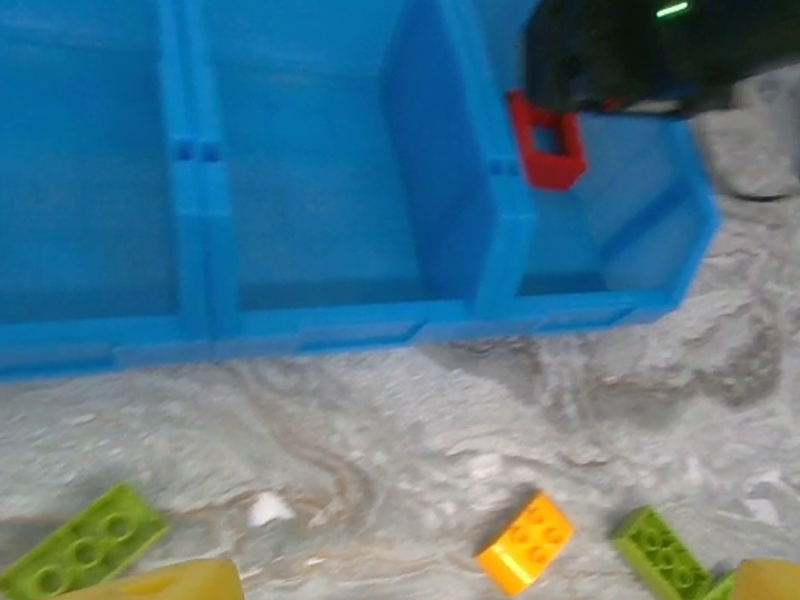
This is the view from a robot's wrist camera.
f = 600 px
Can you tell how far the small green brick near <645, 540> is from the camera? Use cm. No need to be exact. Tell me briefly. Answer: Somewhere near 40 cm.
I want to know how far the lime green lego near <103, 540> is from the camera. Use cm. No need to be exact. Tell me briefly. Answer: Maybe 28 cm.
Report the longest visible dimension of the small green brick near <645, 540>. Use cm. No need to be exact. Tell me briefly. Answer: Somewhere around 7 cm.
